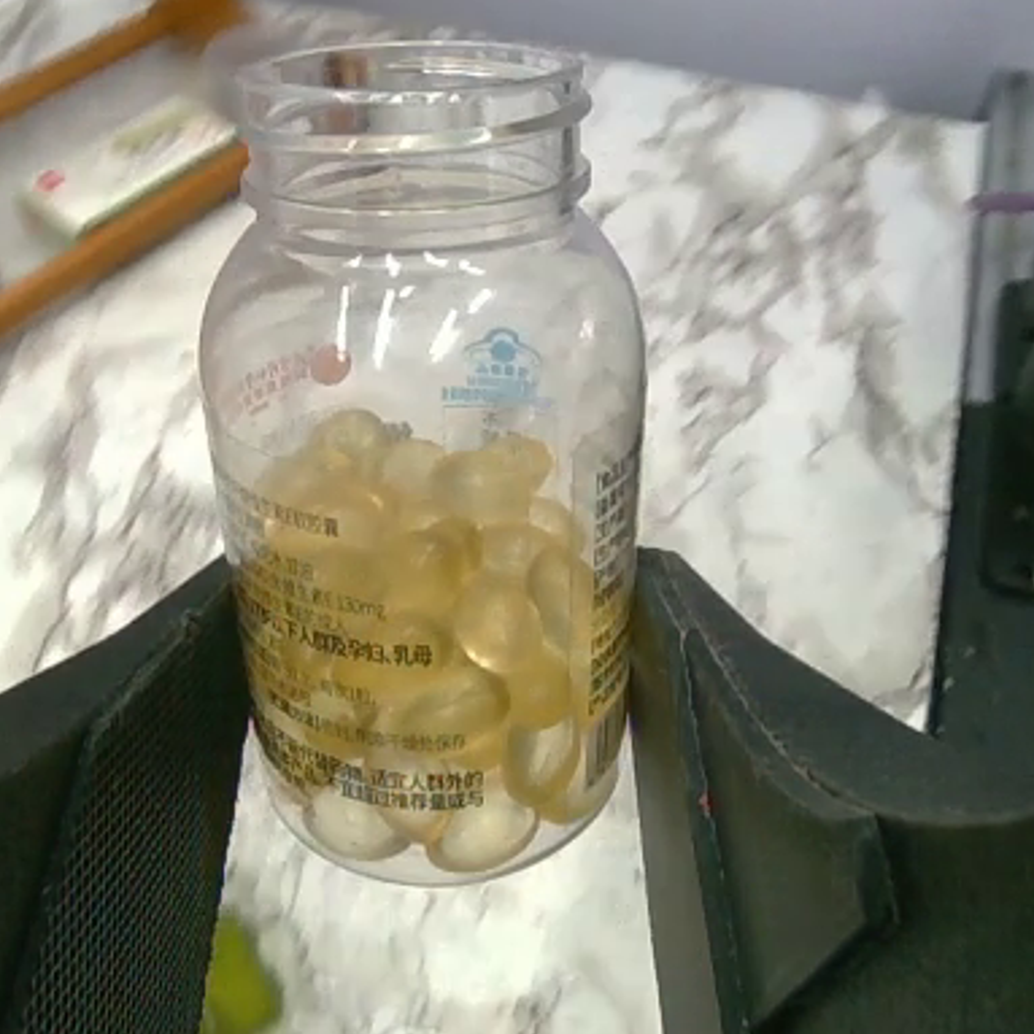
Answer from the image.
- Report the depth value at the bottle @ (422,363).
- 0.104 meters
- From this photo, how wide is the bottle @ (422,363)?
- 0.047 meters
- Please, the length of the bottle @ (422,363)?
- 0.096 meters
